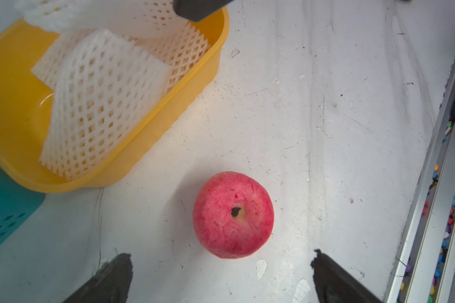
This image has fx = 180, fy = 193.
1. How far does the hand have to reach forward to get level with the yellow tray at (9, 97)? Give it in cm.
about 13.6 cm
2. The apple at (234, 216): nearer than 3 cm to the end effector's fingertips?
no
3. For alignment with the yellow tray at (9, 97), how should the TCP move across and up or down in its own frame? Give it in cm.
left by 22.5 cm and up by 5.7 cm
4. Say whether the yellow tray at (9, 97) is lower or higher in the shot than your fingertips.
higher
